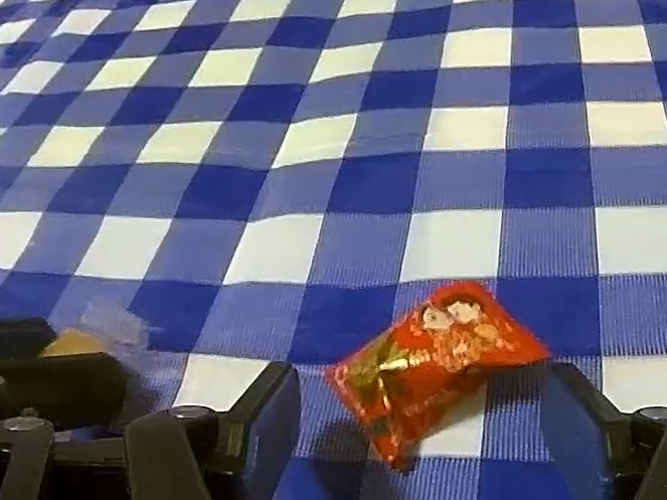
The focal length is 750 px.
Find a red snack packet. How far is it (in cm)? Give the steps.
Location: (411, 372)
Endpoints: (358, 421), (506, 311)
Size in the image = sqrt((506 - 358)^2 + (421 - 311)^2) = 184 px
Actual size ≈ 4.2 cm
Depth = focal length * actual size / size in the image = 750 * 4.2 / 184 = 17.1 cm
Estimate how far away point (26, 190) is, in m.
0.264
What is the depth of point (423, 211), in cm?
22.7
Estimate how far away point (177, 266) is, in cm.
22.4
